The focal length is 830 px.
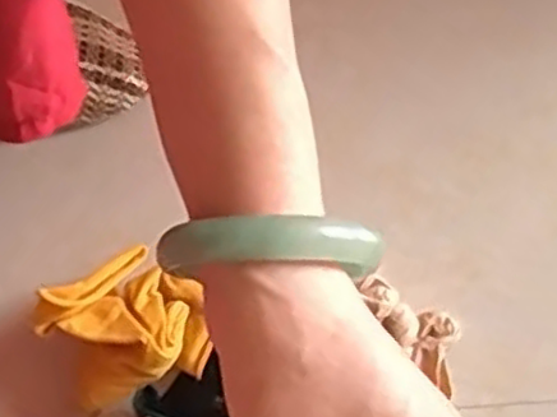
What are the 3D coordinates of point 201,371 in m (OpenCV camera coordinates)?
(-0.043, 0.092, 0.483)

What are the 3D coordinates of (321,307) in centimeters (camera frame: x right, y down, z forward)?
(1.2, 2.6, 22.1)

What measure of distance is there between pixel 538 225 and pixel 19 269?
32.3 cm

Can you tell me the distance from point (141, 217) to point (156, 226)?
0.46 inches

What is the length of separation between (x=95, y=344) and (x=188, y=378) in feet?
0.183

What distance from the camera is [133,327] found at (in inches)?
18.11

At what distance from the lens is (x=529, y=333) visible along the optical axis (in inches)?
19.69

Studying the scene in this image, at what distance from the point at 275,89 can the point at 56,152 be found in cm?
35.0

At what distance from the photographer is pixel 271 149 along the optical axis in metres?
0.230

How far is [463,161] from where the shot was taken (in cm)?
53.1

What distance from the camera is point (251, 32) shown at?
0.779 feet

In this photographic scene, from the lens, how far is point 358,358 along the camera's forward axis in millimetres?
217

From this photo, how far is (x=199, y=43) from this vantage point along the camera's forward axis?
0.242 m

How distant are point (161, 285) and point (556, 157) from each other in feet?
0.848

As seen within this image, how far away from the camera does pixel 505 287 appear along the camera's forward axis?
509 mm

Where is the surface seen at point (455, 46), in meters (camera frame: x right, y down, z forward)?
(0.119, -0.109, 0.545)

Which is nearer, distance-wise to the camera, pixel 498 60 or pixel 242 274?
pixel 242 274

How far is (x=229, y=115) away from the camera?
23.4cm

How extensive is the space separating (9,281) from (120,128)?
12.0 cm
